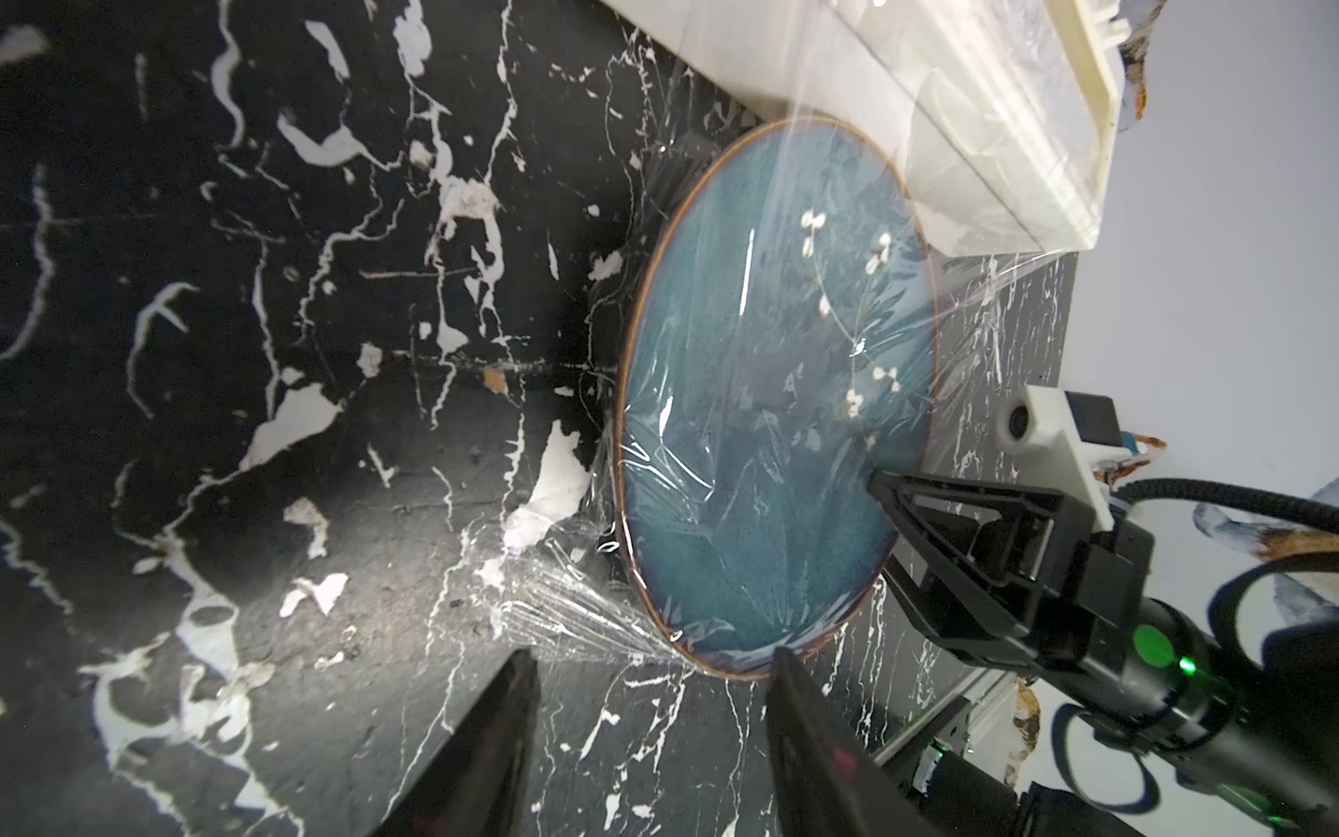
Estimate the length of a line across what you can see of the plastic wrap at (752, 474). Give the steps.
Actual size ≈ 20.7 cm
Opposite edges: (688, 657), (871, 138)
Size in the image = √((871 − 688)² + (657 − 138)²) = 550 px
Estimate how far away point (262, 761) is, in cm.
11.9
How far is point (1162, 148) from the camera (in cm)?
50.5
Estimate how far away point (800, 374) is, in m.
0.203
